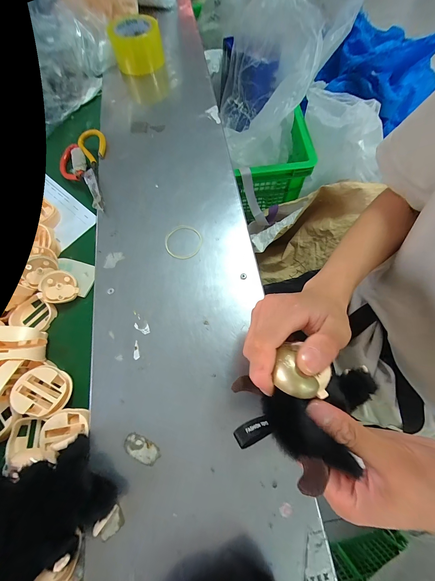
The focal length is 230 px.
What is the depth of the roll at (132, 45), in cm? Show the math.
Edges: (130, 16), (142, 76)
Actual span ≈ 13.4 cm
Span in the image = sqrt((142 - 130)^2 + (76 - 16)^2) = 61 px
Depth = focal length * actual span / span in the image = 230 * 13.4 / 61 = 50.5 cm
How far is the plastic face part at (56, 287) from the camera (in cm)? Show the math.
Edges: (38, 288), (79, 288)
Actual span ≈ 6.1 cm
Span in the image = 79 - 38 = 41 px
Depth = focal length * actual span / span in the image = 230 * 6.1 / 41 = 34.2 cm
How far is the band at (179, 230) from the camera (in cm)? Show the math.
Edges: (164, 242), (202, 242)
Actual span ≈ 5.9 cm
Span in the image = 202 - 164 = 38 px
Depth = focal length * actual span / span in the image = 230 * 5.9 / 38 = 35.7 cm
